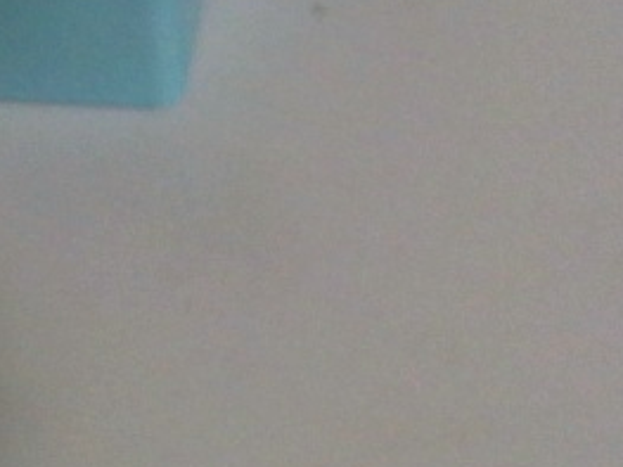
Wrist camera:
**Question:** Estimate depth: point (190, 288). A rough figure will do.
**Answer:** 16 in.

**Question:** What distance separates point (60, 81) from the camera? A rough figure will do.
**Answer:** I'd estimate 17 in.

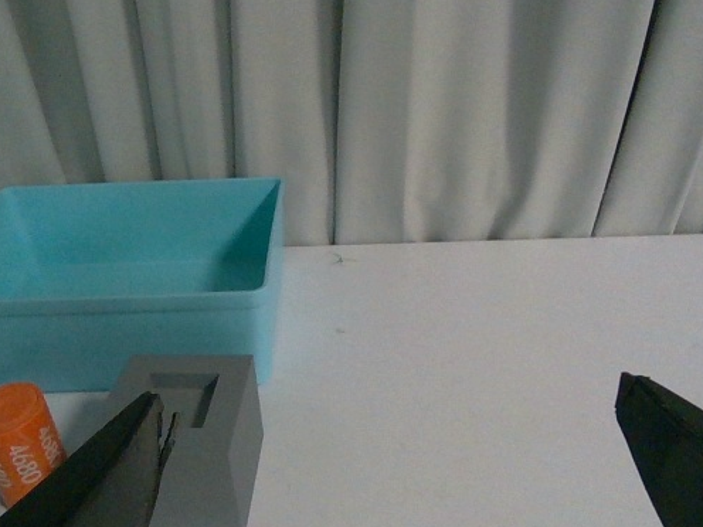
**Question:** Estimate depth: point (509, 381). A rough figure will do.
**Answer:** 19 in.

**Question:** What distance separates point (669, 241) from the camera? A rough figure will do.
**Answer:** I'd estimate 28 in.

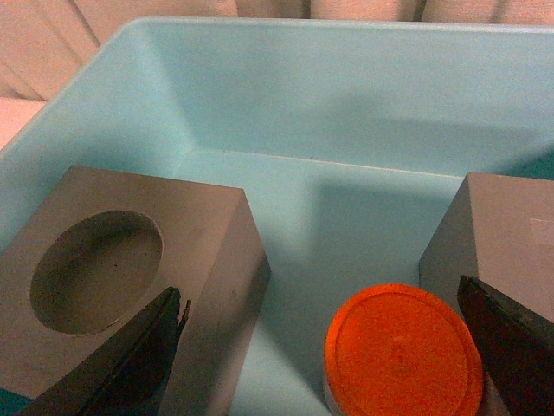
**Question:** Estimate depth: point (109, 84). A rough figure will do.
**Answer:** 8 in.

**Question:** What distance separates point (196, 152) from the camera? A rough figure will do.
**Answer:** I'd estimate 11 in.

